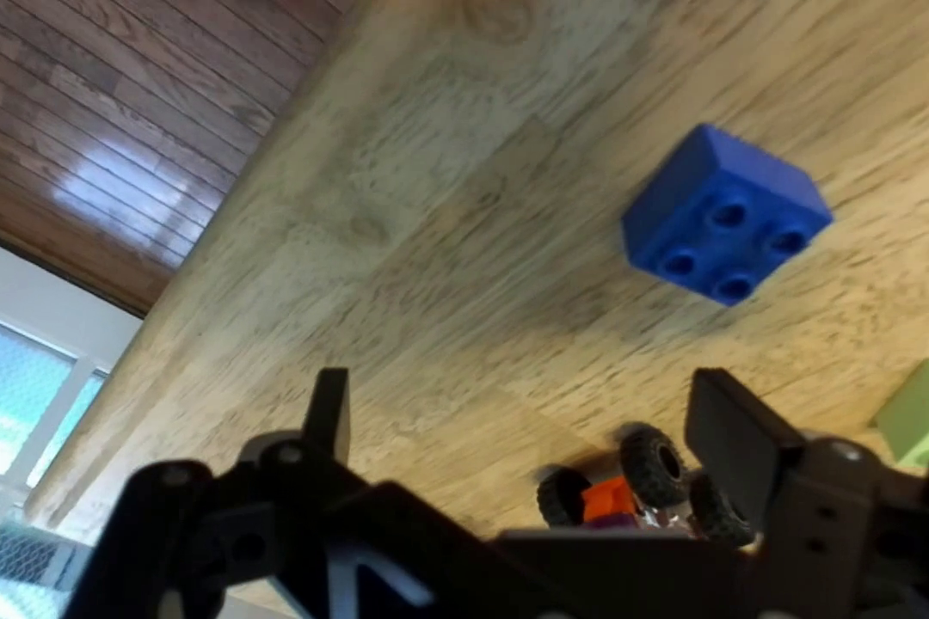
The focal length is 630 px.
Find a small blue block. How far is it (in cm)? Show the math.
Location: (729, 211)
Endpoints: (676, 283), (775, 158)
Apparent size = √((775 - 676)² + (283 - 158)²) = 159 px
Physical size ≈ 3.6 cm
Distance from the camera = focal length × physical size / apparent size = 630 × 3.6 / 159 = 14.3 cm
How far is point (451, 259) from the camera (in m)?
0.19
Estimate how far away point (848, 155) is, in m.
0.15
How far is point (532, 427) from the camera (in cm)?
24.4
